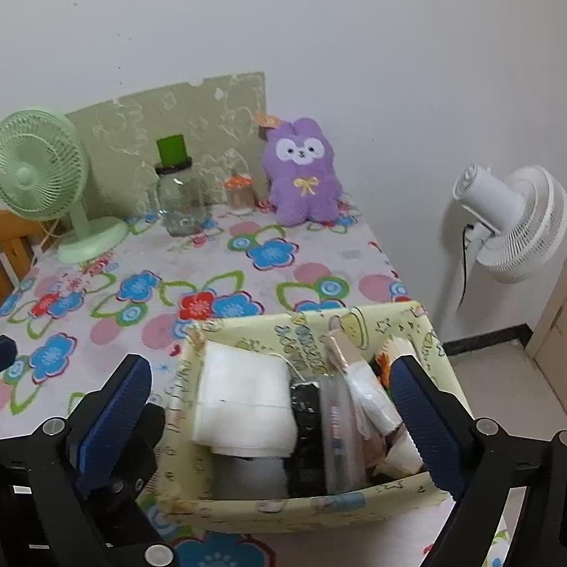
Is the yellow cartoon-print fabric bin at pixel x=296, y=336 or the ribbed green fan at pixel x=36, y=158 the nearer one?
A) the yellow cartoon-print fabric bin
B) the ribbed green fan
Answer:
A
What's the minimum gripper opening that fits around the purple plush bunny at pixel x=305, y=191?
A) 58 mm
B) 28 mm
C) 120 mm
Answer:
C
